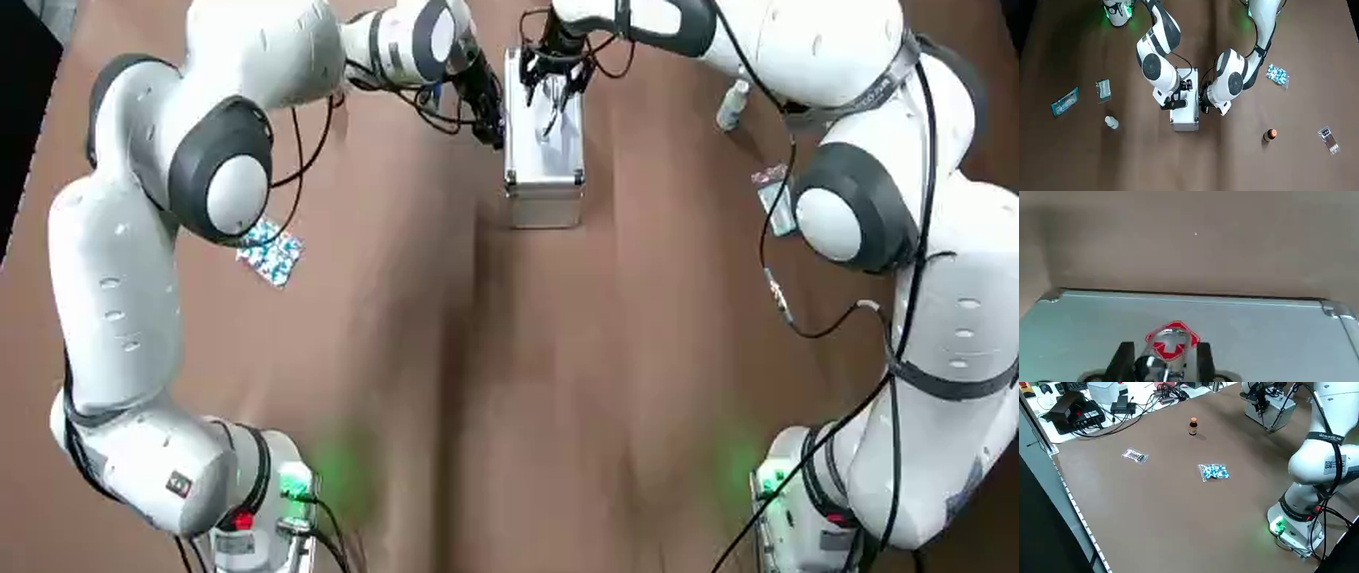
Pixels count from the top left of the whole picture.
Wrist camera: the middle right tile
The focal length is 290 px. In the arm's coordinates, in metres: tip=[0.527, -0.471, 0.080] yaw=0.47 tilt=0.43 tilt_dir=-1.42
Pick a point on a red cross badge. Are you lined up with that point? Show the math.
Red cross badge: pixel (1172, 339)
Where the gripper would land: (1168, 351)
Error right in the picture ≈ 0.000 m
Error up in the picture ≈ 0.001 m
Picture right, in the arm's axes = (cos(yaw), sin(yaw)) = (cos(0.47), sin(0.47)) = (0.892, 0.453)
Picture up, in the arm's axes = (-sin(yaw), cos(yaw)) = (-0.453, 0.892)
Move = error right × picture right + error up × picture up = 0.000 × (0.892, 0.453) + 0.001 × (-0.453, 0.892) = (0.000, 0.001) m
Target = tip + move = (0.527, -0.471) + (0.000, 0.001) = (0.527, -0.470) m
Length of the move = √(0.000² + 0.001²) = 0.001 m
Lined up (within 0.02 m)? 0.001 < 0.02, so yes
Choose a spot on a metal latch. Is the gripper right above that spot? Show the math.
Metal latch: pixel (1155, 380)
Where the gripper would land: (1168, 351)
Error right in the picture ≈ 0.000 m
Error up in the picture ≈ 0.011 m, ignoring height (the point only appears below the landing spot because of the viewpoint)
Picture right, in the arm's axes = (cos(yaw), sin(yaw)) = (cos(0.47), sin(0.47)) = (0.892, 0.453)
Picture up, in the arm's axes = (-sin(yaw), cos(yaw)) = (-0.453, 0.892)
Move = error right × picture right + error up × picture up = 0.000 × (0.892, 0.453) + 0.011 × (-0.453, 0.892) = (-0.005, 0.010) m
Target = tip + move = (0.527, -0.471) + (-0.005, 0.010) = (0.522, -0.461) m
Length of the move = √((-0.005)² + 0.010²) = 0.011 m
Lined up (within 0.02 m)? 0.011 < 0.02, so yes
